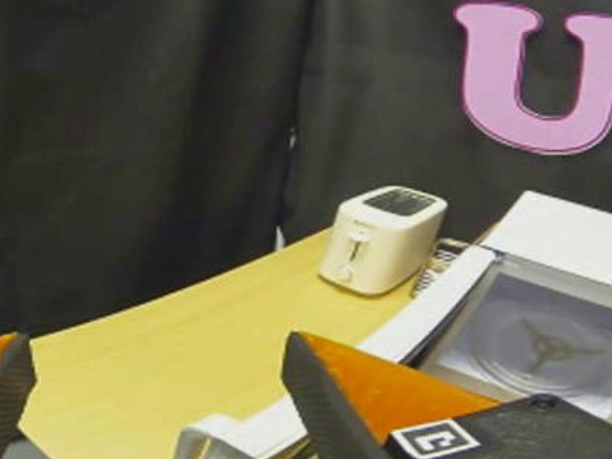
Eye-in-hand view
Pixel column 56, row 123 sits 60.5 centimetres from the camera.
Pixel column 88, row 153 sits 66.3 centimetres from the camera.
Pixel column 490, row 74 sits 74.4 centimetres from the camera.
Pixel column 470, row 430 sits 8.9 centimetres from the camera.
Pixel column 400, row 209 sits 77.1 centimetres from the camera.
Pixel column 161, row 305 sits 63.7 centimetres from the camera.
